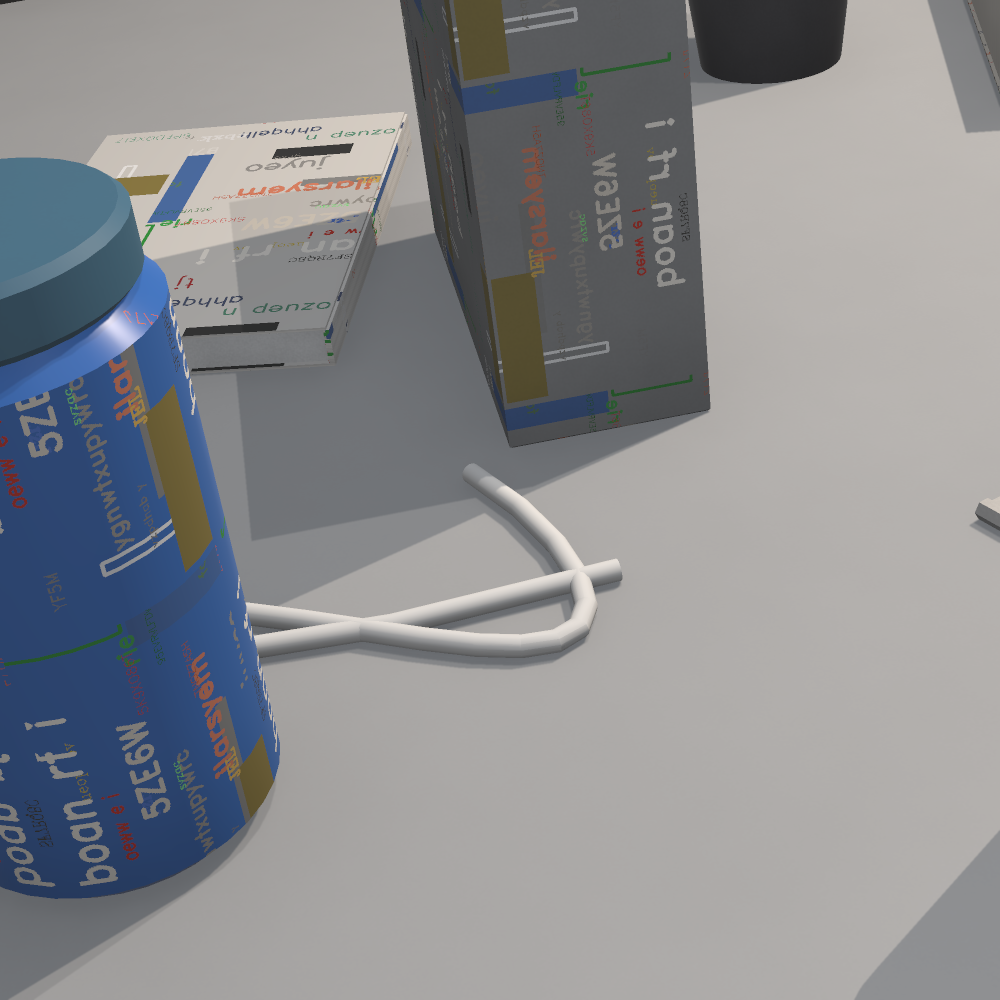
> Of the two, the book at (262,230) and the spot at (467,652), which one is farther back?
book at (262,230)
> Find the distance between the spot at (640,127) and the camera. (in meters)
0.465
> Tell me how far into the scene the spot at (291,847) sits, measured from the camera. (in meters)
0.383
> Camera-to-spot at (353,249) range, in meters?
0.605
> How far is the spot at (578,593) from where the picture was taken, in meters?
0.438
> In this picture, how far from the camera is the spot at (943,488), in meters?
0.468
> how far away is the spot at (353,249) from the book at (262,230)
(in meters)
0.042
